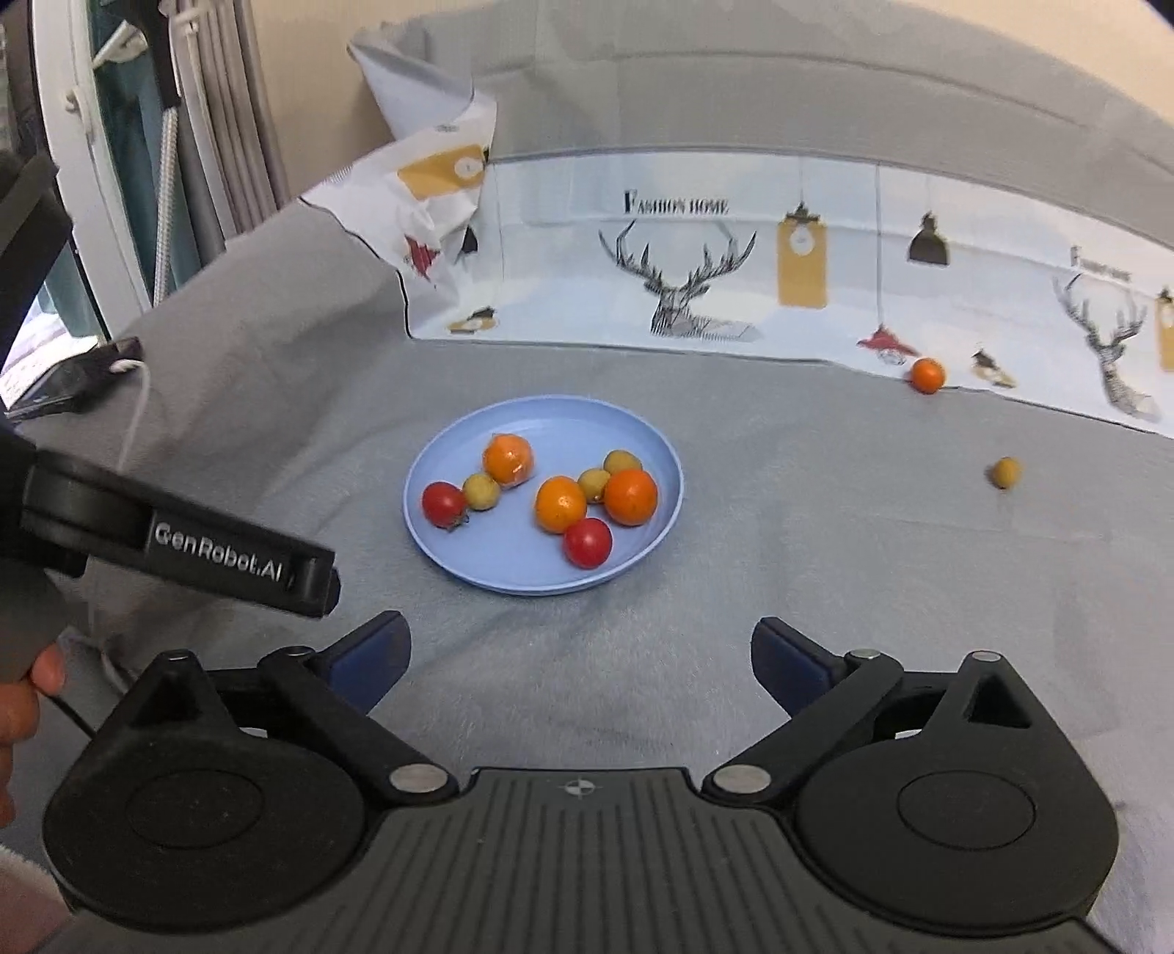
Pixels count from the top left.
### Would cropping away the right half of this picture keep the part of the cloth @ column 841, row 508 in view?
no

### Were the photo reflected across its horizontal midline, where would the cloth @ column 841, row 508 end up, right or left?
right

